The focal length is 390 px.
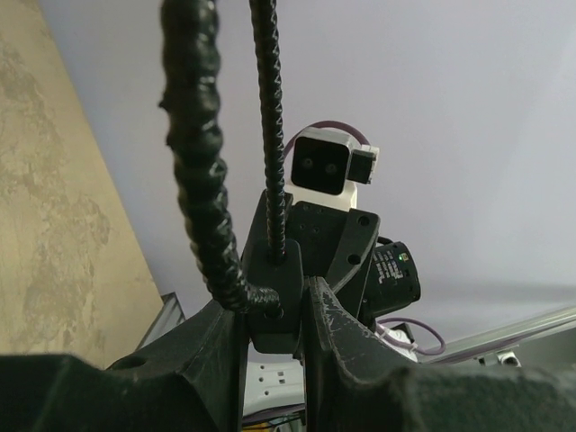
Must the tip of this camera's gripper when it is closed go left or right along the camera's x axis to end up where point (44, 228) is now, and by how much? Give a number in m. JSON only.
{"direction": "left", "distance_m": 0.294}

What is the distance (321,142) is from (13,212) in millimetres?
371

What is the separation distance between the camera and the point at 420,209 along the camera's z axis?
74.6 centimetres

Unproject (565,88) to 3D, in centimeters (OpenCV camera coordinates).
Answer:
(50.8, -23.3, 68.8)

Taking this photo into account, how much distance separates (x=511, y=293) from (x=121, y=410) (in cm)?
90.0

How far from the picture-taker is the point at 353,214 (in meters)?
0.256

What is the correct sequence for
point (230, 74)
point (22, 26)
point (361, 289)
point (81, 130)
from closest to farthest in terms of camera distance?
point (361, 289) < point (22, 26) < point (81, 130) < point (230, 74)

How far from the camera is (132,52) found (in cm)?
67.8

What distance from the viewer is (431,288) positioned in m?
0.787

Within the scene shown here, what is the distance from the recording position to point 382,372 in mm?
67

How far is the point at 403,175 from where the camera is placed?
0.730m

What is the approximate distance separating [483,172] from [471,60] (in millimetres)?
205

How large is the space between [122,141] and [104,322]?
1.094 feet

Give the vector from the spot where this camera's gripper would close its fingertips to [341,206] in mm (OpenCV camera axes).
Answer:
(43, -33, 137)

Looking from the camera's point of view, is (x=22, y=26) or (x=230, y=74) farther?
(x=230, y=74)

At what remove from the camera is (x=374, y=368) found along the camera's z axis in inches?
2.72

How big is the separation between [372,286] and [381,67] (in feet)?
1.631

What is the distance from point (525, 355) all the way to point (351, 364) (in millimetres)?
923

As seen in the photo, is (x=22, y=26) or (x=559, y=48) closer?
(x=22, y=26)

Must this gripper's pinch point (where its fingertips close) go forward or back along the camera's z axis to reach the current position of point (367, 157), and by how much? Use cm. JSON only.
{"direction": "forward", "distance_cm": 12.6}

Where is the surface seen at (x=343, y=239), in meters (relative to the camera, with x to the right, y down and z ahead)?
(0.035, 0.015, 0.242)

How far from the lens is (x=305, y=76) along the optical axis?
0.689 m

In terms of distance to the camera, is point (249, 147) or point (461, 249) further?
point (461, 249)

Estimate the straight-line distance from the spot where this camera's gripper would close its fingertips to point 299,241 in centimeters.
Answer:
11.4

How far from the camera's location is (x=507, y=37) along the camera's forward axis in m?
0.668

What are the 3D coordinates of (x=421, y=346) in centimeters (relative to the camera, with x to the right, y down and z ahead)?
(28.9, 28.3, 82.1)

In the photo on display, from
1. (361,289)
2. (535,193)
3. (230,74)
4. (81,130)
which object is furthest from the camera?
(535,193)
